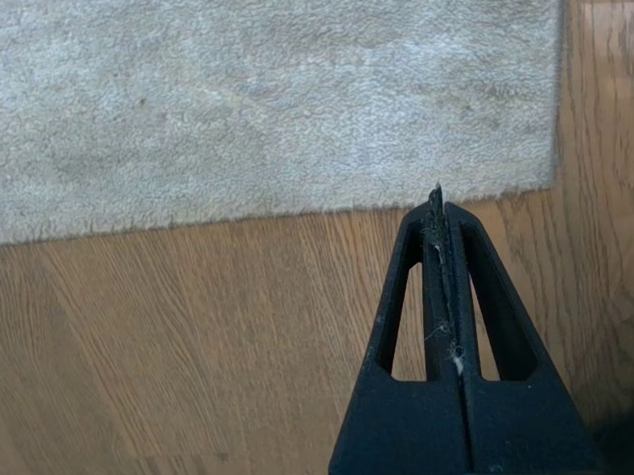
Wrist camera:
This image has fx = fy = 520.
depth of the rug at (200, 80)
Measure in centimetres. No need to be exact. 44cm
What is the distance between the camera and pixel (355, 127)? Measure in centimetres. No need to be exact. 43cm
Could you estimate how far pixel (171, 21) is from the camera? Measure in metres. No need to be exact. 0.43m
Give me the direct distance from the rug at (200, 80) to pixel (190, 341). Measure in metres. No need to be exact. 0.27m
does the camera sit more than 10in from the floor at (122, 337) yes
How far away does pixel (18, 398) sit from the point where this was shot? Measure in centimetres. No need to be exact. 64cm
